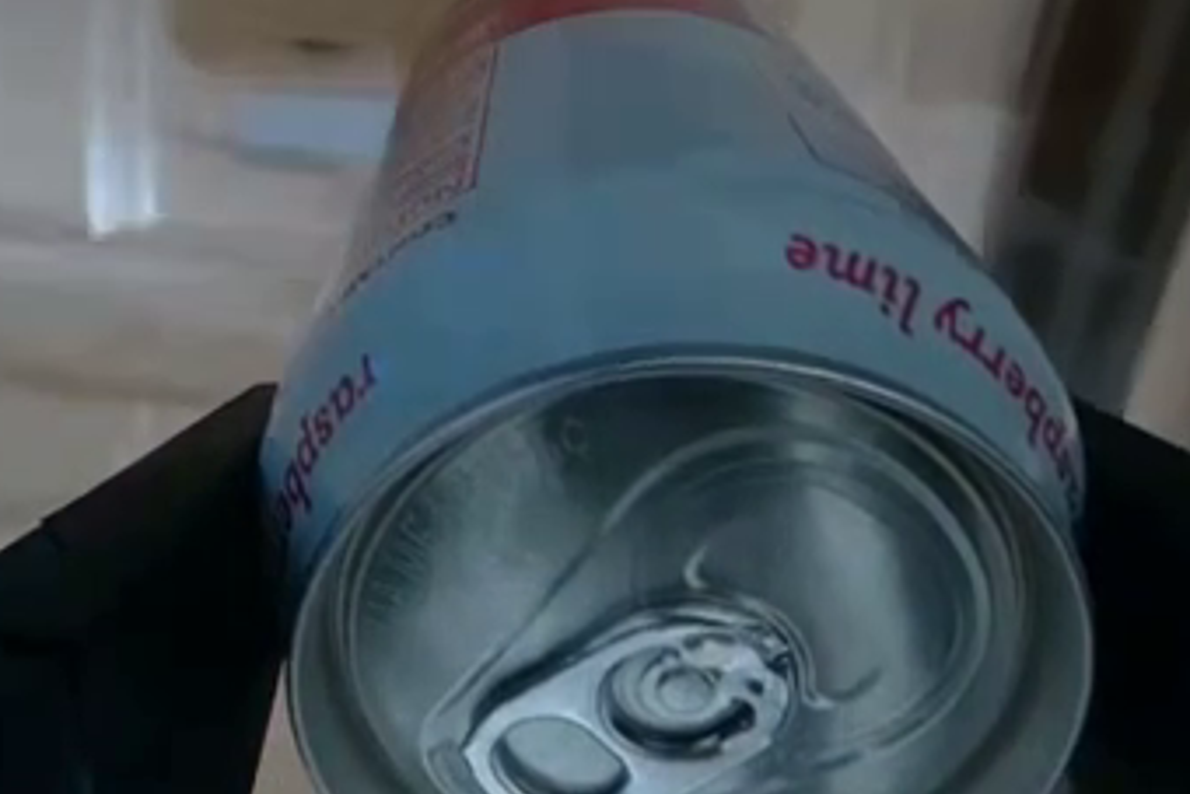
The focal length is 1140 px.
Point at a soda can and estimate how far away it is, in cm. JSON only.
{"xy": [673, 456], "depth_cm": 7.6}
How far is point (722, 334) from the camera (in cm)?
7.1
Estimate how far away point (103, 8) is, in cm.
18.3
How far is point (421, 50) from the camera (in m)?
0.178
